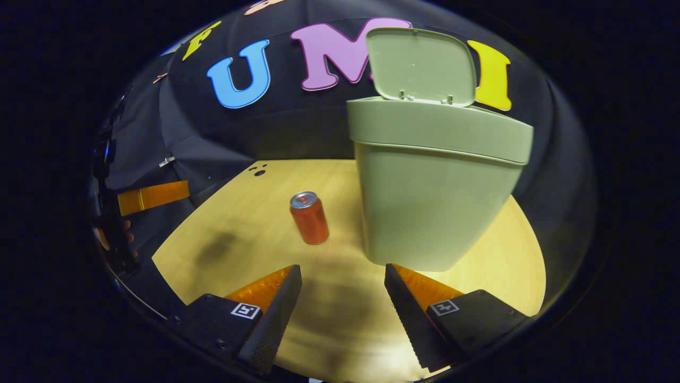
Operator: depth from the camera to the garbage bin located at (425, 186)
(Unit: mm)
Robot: I'd estimate 151 millimeters.
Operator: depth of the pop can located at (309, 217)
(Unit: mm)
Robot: I'd estimate 300 millimeters.
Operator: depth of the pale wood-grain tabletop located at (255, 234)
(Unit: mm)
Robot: I'd estimate 390 millimeters.
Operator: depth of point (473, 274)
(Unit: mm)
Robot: I'd estimate 212 millimeters.
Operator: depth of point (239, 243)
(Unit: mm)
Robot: I'd estimate 368 millimeters.
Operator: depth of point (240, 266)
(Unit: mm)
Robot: I'd estimate 308 millimeters.
